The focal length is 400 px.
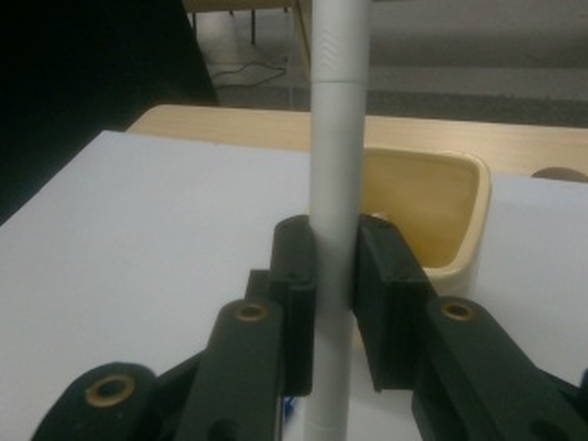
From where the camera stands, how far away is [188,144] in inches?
19.01

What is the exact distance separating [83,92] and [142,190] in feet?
3.144

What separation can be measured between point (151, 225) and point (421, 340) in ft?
1.208

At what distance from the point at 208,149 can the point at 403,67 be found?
5.116ft

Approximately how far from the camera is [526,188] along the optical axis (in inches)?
12.79

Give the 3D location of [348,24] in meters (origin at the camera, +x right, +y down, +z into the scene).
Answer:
(0.011, -0.039, 0.080)

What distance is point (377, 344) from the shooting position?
0.253 feet

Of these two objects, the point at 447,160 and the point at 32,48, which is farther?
the point at 32,48

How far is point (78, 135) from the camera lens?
3.915 ft

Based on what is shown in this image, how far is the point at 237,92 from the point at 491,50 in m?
1.160

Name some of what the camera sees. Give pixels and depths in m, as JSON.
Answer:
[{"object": "white pen", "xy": [337, 166], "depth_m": 0.088}, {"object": "cream-coloured holder cup", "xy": [452, 214], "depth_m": 0.238}]

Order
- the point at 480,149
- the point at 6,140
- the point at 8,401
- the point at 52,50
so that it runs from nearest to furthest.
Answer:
the point at 8,401 < the point at 480,149 < the point at 6,140 < the point at 52,50

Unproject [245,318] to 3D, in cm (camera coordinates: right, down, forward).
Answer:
(-0.8, 1.7, 6.8)

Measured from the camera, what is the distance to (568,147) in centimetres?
37.1

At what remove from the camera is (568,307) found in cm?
25.4

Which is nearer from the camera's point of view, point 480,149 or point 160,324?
point 160,324

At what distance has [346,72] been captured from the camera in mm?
82

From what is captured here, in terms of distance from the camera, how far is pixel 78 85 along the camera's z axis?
3.874 ft
